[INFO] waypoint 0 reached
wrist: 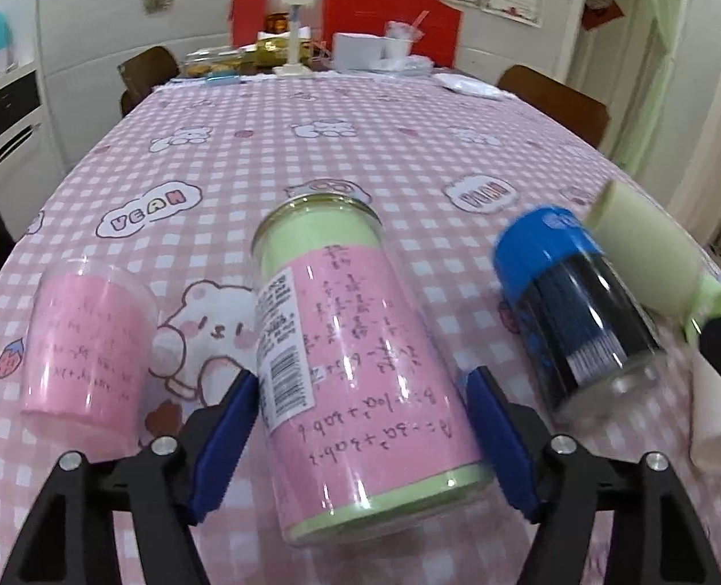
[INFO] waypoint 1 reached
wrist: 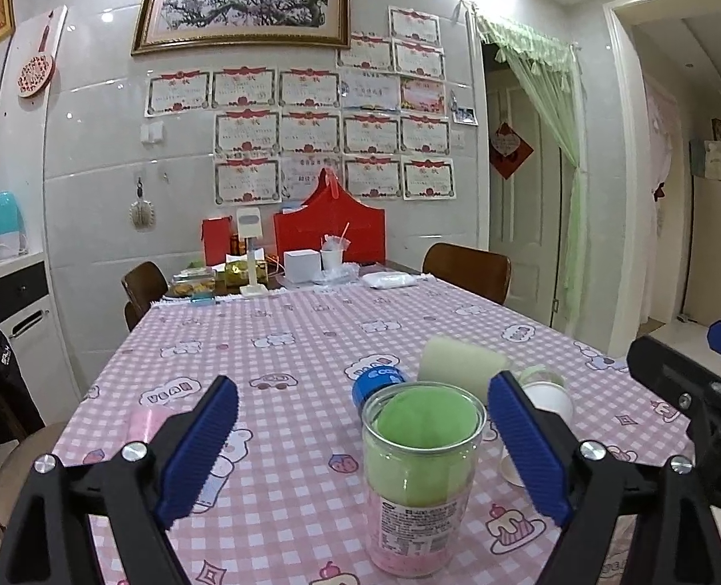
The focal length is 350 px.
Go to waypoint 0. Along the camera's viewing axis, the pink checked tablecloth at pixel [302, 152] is 34 cm out.
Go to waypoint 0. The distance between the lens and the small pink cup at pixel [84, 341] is 10 cm.
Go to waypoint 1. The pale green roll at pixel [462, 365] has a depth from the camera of 39 cm.
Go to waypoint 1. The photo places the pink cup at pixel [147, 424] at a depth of 28 cm.
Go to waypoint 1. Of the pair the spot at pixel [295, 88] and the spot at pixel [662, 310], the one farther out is the spot at pixel [662, 310].
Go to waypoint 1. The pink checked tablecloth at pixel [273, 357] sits 56 cm from the camera.
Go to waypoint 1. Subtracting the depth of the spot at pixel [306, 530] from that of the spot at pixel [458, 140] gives 135 cm.
